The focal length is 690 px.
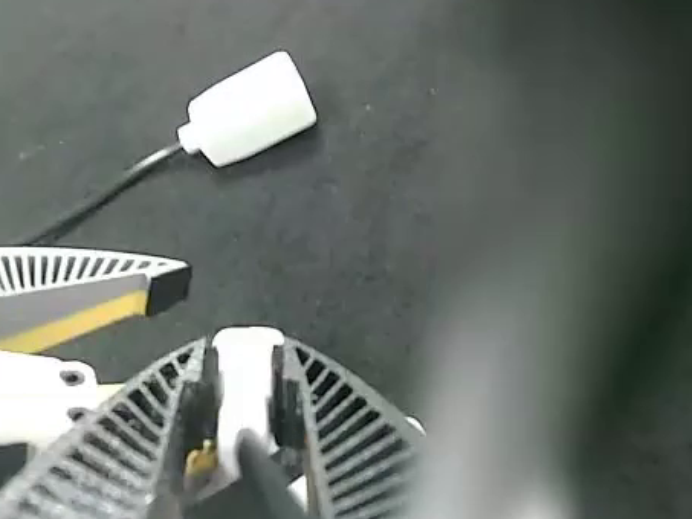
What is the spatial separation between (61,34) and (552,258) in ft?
0.958

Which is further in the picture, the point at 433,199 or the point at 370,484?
the point at 433,199

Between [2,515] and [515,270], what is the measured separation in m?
0.184

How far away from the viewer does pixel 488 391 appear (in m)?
0.220

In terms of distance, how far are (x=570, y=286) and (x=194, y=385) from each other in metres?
0.149

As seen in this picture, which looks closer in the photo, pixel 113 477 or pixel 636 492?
pixel 113 477

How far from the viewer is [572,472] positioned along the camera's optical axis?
0.204 m

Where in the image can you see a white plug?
(248, 344)

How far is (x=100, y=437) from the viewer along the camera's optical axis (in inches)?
3.79

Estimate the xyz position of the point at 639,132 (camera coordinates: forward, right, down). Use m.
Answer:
(0.247, 0.100, -0.044)

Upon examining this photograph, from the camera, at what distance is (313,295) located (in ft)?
0.826

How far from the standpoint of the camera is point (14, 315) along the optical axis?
17.9 cm

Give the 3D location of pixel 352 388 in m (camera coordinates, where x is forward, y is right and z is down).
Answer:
(0.112, 0.001, 0.021)

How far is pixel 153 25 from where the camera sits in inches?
13.83

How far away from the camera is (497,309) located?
0.760 ft

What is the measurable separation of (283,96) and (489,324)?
0.400ft

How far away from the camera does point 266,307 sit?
255 mm

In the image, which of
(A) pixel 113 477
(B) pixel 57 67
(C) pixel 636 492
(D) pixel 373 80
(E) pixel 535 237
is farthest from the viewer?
(B) pixel 57 67
